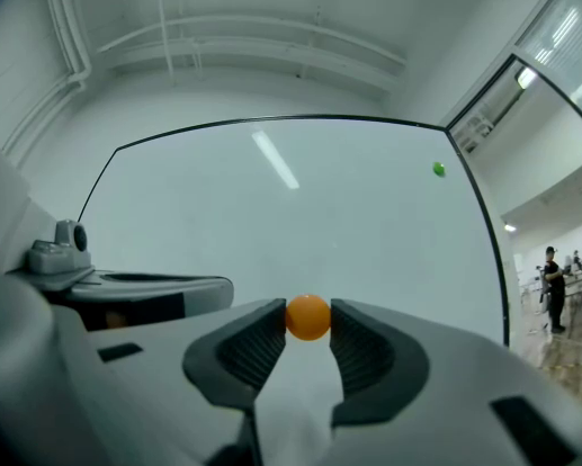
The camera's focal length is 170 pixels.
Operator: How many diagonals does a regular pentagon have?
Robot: A regular pentagon has five diagonals.
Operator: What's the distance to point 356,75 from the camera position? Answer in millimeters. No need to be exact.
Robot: 1233
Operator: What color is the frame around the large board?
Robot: Black
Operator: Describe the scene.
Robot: A gripper with dark ribbed fingertips holds a small round orange object in front of a large, glossy white board with a green dot near its upper right. White walls and pipes are visible above. On the right, a person in dark clothes stands in the background.
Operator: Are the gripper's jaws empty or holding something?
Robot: They are holding a small round orange object between their tips.
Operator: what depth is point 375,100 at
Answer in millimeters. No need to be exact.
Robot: 1482
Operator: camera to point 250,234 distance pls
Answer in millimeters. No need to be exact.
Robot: 273
